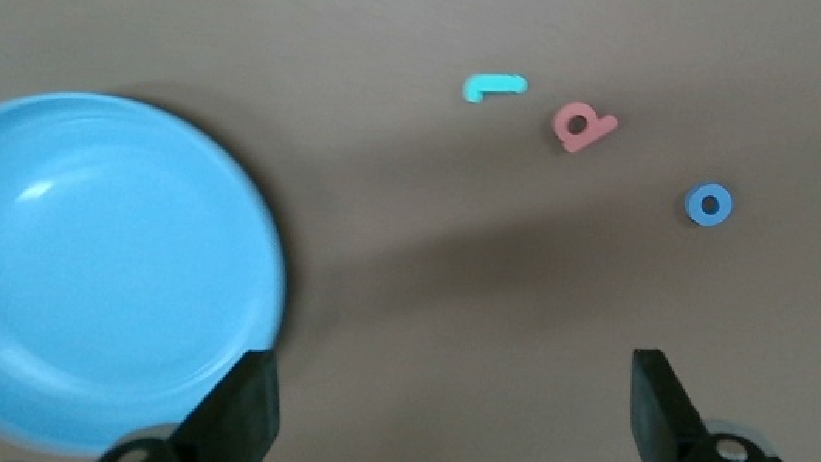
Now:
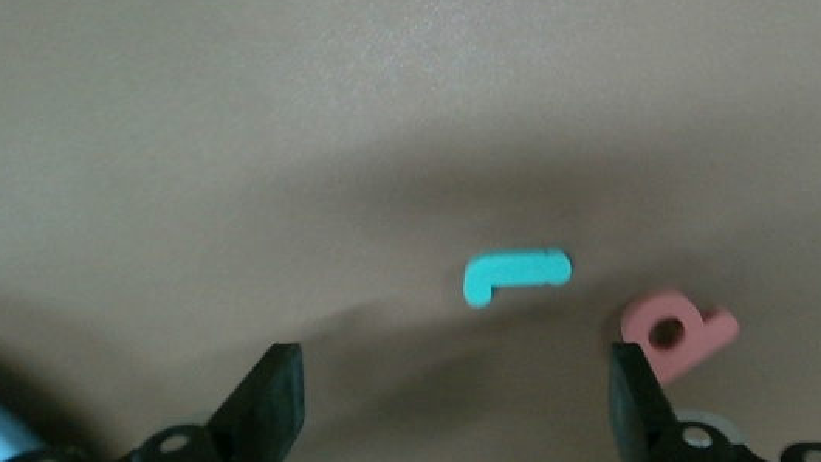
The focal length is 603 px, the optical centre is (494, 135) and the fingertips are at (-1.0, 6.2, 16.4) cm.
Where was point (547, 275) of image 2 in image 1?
[513, 87]
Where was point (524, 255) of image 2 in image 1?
[500, 75]
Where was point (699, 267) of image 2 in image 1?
[598, 89]
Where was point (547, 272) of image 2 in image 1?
[513, 85]
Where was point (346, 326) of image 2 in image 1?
[398, 114]
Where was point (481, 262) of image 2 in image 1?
[475, 78]
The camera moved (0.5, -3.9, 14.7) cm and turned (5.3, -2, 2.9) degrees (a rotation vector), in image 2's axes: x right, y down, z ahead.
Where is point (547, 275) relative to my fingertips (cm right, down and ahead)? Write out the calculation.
In image 1: (513, 87)
Lens distortion: small
With the camera's turn undone = (513, 87) rotated by (-5.3, 2, -2.9) degrees = (533, 141)
Disparity in y = 141 - 275 = -134 px
Pixels from centre = 141 - 135 = 6 px
Depth = (focal length * move down - pixels from centre * move ahead) / disparity = (603 * (-3.9) - 6 * 14.7) / (-134) = (-2351.7 - 88.2) / (-134) = -2439.9 / (-134) = 18.2 cm
Right of the camera = (x - centre x) * depth / focal length = (547 - 494) * 18.2 / 603 = 1.6 cm
Down from the camera = (y - centre y) * depth / focal length = (275 - 135) * 18.2 / 603 = 4.2 cm
Offset = (right, down, depth) - fingertips = (1.6, 4.2, 18.2) - (-1.0, 6.2, 16.4) = (2.6, -2.0, 1.8) cm
Between the fingers? no
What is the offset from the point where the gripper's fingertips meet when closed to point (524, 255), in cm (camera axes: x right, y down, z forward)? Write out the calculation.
In image 1: (500, 75)
Lens distortion: small
With the camera's turn undone = (500, 75) rotated by (-5.3, 2, -2.9) degrees = (519, 130)
Disparity in y = 130 - 255 = -125 px
Pixels from centre = 130 - 135 = -5 px
Depth = (focal length * move down - pixels from centre * move ahead) / disparity = (603 * (-3.9) - (-5) * 14.7) / (-125) = (-2351.7 - (-73.5)) / (-125) = -2278.2 / (-125) = 18.2 cm
Right of the camera = (x - centre x) * depth / focal length = (524 - 494) * 18.2 / 603 = 0.9 cm
Down from the camera = (y - centre y) * depth / focal length = (255 - 135) * 18.2 / 603 = 3.6 cm
Offset = (right, down, depth) - fingertips = (0.9, 3.6, 18.2) - (-1.0, 6.2, 16.4) = (1.9, -2.6, 1.8) cm
Between the fingers? no
